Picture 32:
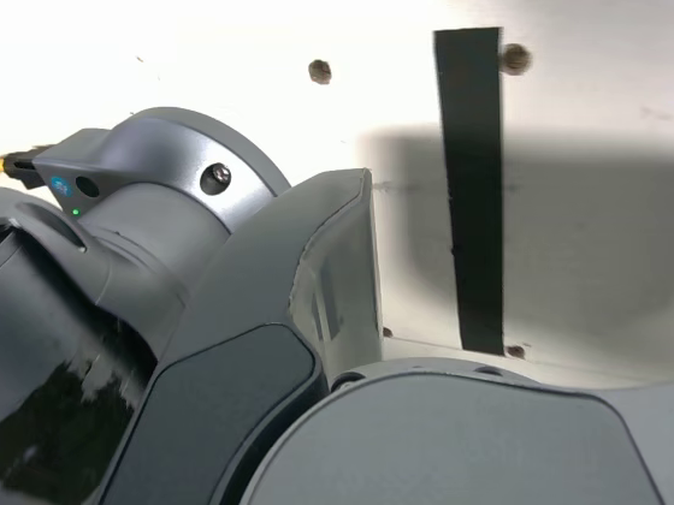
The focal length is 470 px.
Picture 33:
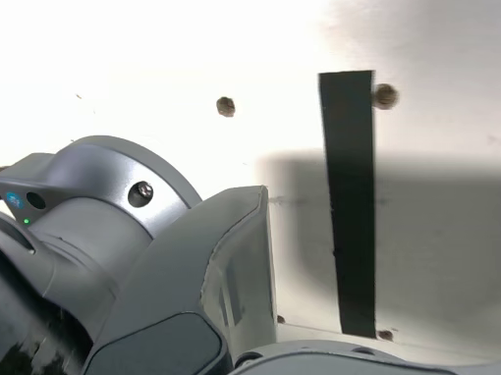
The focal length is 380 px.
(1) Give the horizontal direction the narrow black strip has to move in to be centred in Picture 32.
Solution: left
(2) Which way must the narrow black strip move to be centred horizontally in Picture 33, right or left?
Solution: left
